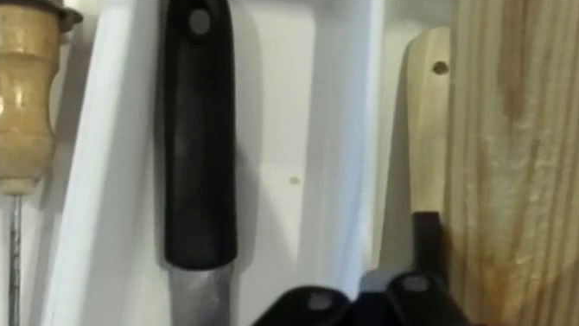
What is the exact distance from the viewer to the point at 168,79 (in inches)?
10.51

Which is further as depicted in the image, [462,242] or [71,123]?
[71,123]

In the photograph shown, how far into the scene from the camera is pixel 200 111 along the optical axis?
0.869 ft

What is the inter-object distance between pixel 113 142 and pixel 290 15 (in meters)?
0.102

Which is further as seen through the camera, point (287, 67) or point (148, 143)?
point (287, 67)

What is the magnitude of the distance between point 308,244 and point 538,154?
5.72 inches

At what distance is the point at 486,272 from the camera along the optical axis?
145 millimetres

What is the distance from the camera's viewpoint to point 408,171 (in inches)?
10.23

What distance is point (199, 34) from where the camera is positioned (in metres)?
0.272

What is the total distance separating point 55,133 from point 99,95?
0.036 metres

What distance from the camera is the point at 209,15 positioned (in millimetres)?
276

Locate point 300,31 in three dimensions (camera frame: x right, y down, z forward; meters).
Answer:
(0.006, -0.059, 0.293)

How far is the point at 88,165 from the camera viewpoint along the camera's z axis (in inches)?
9.14

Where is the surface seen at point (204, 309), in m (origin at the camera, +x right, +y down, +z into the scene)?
(-0.033, 0.058, 0.257)

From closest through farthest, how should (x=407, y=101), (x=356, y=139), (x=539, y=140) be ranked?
(x=539, y=140) < (x=356, y=139) < (x=407, y=101)

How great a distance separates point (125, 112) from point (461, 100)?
0.469 feet

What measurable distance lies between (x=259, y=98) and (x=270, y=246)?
0.066 meters

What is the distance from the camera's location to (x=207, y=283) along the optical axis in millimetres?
258

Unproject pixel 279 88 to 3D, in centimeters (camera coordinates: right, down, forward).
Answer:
(-0.4, -3.3, 28.8)

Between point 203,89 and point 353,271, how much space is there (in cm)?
9.7

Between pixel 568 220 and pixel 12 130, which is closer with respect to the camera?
pixel 568 220

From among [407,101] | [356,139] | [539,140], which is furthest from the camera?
[407,101]

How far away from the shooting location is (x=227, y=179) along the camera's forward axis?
0.264 m
